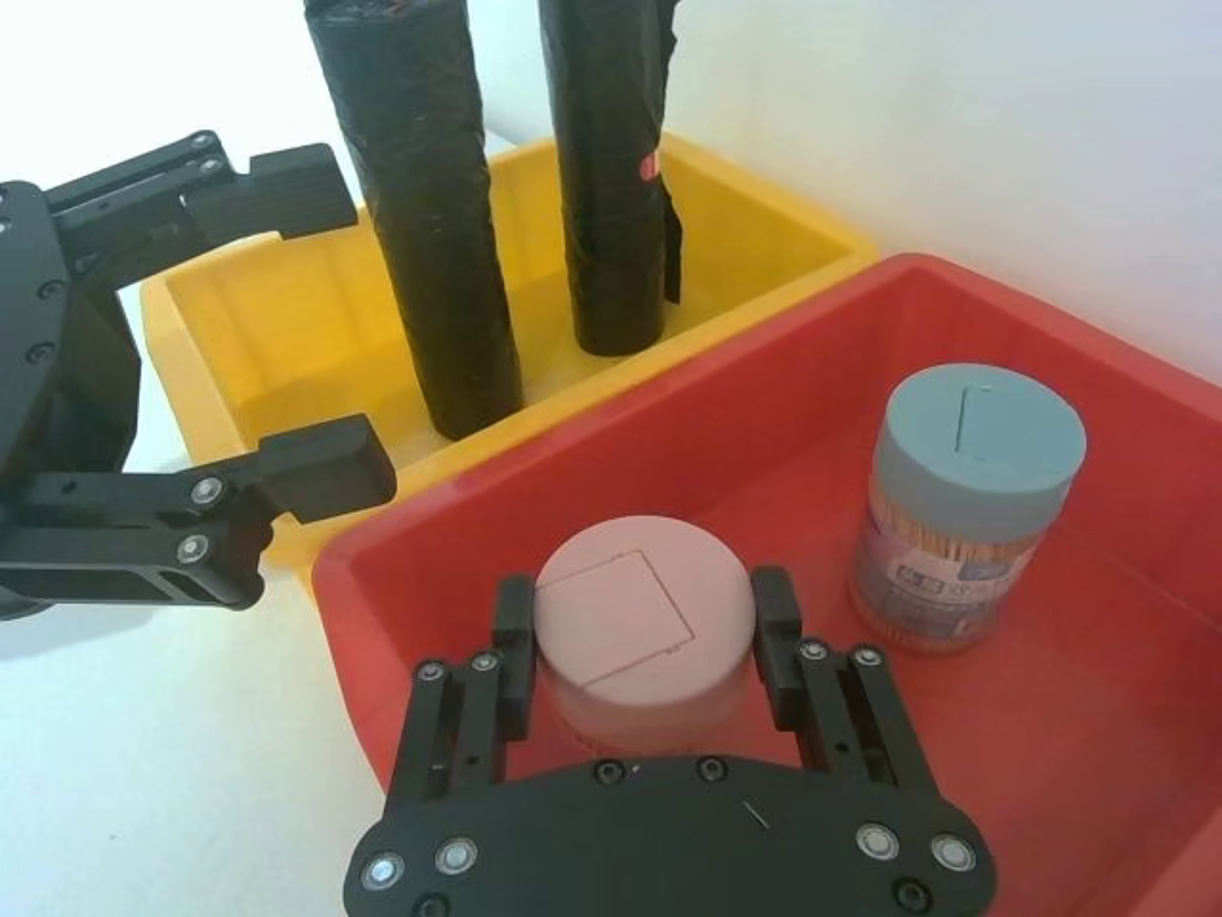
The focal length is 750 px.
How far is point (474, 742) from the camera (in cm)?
13.2
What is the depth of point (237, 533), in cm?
12.3
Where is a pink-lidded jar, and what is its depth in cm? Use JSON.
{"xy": [631, 644], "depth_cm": 15.3}
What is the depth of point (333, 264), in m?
0.327
